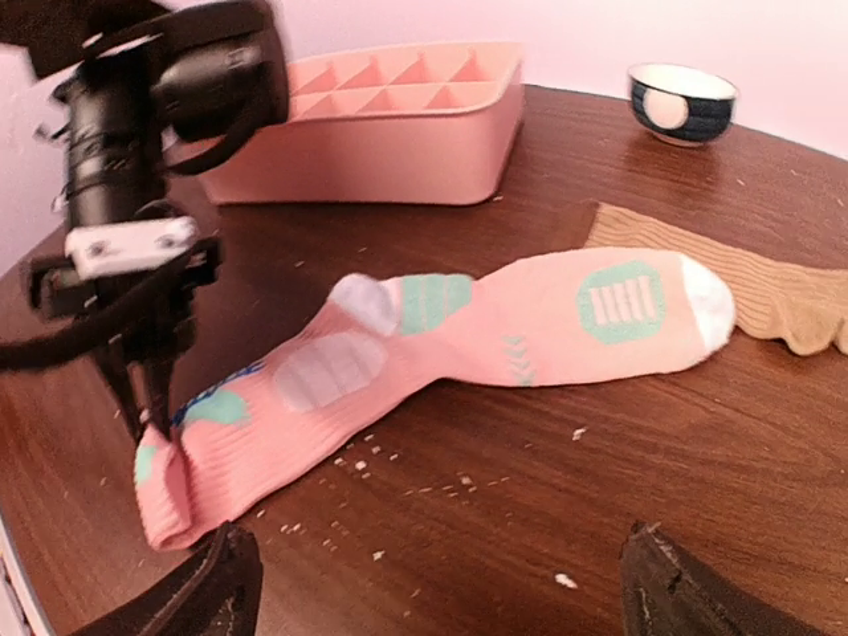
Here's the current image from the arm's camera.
Left/right direction to push the pink tray at <399, 125> to the sock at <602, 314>: right.
The pink tray at <399, 125> is the target; the vertical direction the sock needs to travel in the image is up.
